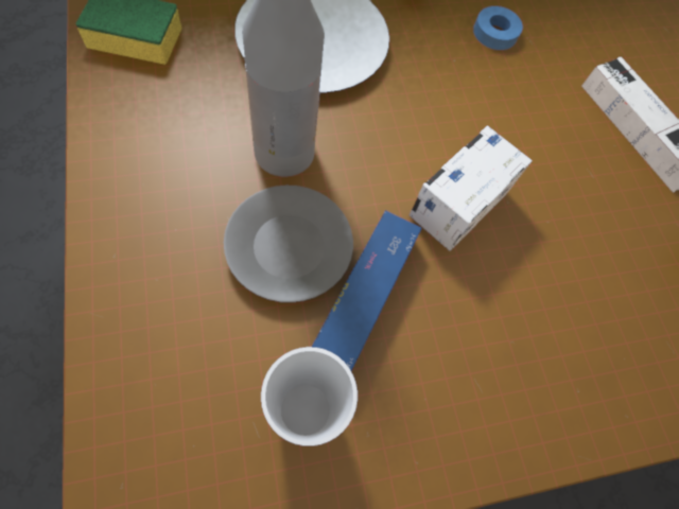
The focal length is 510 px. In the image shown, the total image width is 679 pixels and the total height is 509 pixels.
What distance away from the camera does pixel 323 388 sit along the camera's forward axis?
20.02 inches

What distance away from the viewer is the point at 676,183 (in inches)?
25.97

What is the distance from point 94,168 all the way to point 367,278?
352 millimetres

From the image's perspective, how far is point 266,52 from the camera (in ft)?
1.469

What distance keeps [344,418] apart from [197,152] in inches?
14.82

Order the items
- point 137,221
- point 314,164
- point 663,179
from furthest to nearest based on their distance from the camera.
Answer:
point 663,179
point 314,164
point 137,221

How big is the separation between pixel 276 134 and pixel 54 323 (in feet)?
2.802

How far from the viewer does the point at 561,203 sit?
0.646m

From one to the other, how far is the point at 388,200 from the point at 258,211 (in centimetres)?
16.0

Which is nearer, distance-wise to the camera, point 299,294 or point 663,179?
point 299,294

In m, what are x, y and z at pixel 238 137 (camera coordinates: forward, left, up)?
(0.639, 0.128, 0.148)

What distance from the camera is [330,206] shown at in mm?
592

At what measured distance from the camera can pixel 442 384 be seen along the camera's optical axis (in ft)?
1.762

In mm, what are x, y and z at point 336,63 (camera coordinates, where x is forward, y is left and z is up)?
(699, 4, 265)

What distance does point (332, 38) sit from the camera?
717 millimetres

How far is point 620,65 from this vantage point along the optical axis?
0.702 metres

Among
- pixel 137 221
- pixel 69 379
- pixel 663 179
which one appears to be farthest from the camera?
pixel 663 179

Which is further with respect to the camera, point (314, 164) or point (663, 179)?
point (663, 179)

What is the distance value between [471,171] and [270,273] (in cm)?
25.2

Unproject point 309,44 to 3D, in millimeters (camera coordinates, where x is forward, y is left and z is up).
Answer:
(451, 27, 188)

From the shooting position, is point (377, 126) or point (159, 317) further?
point (377, 126)

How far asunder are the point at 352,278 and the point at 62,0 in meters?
1.501

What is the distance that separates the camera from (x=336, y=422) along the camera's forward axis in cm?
44.7
